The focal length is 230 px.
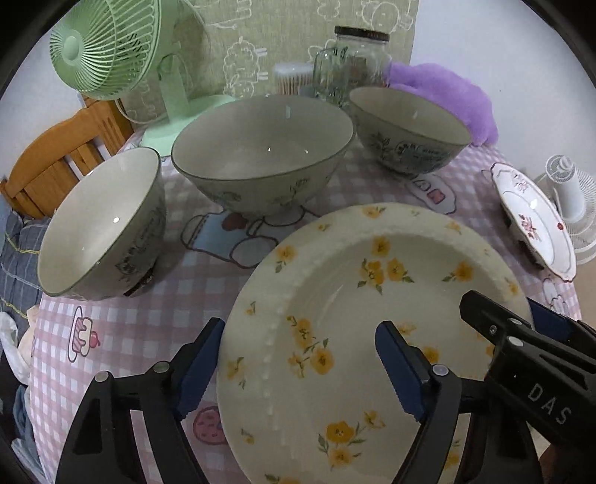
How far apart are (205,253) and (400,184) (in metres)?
0.188

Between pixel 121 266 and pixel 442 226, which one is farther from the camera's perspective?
pixel 442 226

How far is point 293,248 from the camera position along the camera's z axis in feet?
0.415

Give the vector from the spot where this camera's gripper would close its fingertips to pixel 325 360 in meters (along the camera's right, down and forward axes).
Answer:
(0.014, 0.020, -0.014)

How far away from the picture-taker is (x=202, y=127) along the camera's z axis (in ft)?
0.481

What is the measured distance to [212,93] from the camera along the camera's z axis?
0.310 meters

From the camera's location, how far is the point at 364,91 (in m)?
0.182

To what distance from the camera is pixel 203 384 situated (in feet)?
0.259

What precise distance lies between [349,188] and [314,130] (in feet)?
0.203

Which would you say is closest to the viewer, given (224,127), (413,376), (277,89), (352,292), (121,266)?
(413,376)

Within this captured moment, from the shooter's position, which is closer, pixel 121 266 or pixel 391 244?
pixel 121 266

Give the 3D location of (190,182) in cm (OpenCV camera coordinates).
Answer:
(-11.3, -8.0, 20.6)

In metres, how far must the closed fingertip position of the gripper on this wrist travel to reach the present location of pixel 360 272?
0.046

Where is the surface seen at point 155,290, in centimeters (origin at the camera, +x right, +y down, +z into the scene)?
(-10.9, 2.3, 14.7)

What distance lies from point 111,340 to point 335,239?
18.3 centimetres

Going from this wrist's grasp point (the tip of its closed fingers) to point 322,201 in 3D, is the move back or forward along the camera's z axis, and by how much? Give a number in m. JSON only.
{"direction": "forward", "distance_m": 0.057}

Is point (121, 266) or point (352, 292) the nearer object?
point (121, 266)

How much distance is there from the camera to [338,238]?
0.131m

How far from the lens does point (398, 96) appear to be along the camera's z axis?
0.624ft

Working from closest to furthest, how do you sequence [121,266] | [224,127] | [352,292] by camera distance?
[121,266] < [352,292] < [224,127]

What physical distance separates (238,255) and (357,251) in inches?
3.31

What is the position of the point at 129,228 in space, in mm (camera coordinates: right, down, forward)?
(-84, -15, 89)

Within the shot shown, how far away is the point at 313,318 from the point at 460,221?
17.3cm

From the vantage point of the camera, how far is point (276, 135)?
0.175 metres

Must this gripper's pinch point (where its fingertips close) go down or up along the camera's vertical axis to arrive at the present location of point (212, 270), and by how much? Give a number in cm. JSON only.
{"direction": "up", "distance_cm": 2.8}

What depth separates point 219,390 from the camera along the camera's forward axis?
8.9 centimetres

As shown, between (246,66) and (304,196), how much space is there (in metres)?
0.332
